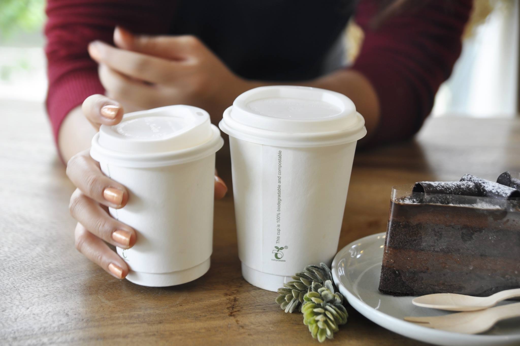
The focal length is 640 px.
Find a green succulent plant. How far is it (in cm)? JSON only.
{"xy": [323, 311], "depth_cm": 37.2}
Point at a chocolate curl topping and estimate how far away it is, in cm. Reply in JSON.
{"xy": [447, 188], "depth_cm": 38.8}
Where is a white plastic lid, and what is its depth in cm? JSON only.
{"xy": [294, 117], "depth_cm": 39.4}
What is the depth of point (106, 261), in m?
0.419
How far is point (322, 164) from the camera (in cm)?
39.3
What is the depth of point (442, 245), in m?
0.386
